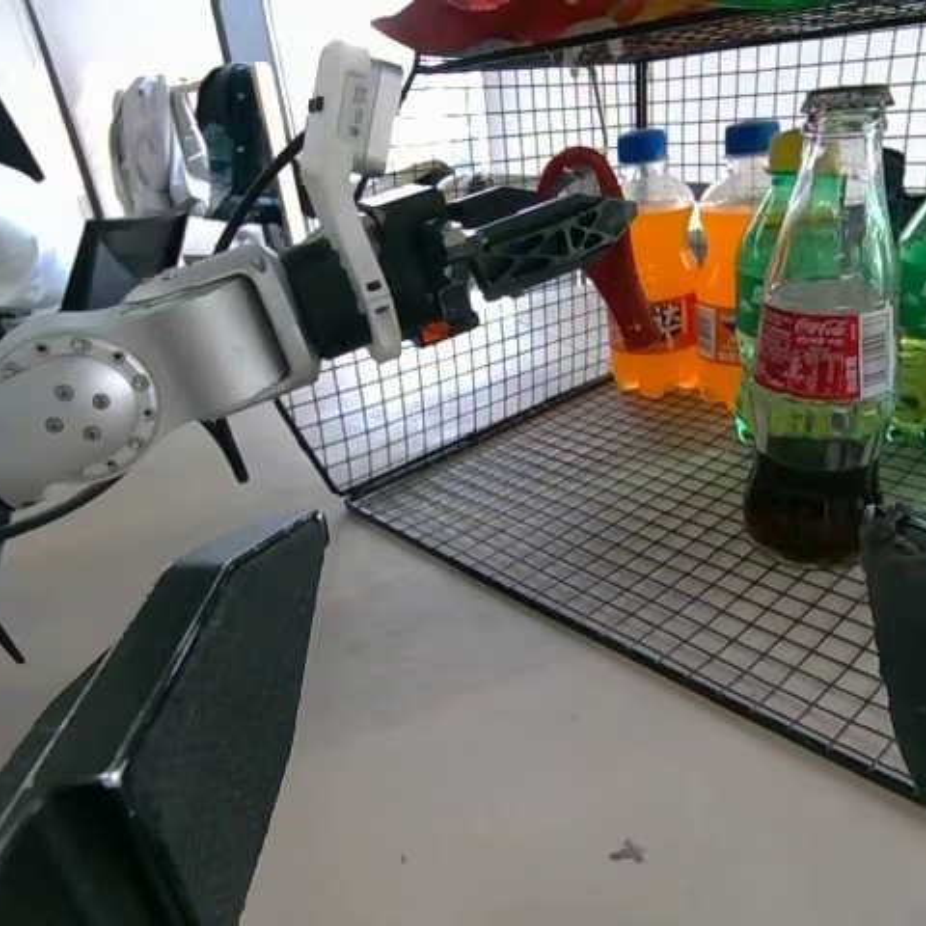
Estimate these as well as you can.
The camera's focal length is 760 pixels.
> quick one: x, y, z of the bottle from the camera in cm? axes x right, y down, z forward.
(11.3, -4.3, 27.6)
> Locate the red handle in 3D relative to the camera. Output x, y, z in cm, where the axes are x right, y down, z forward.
(4.5, -8.5, 34.9)
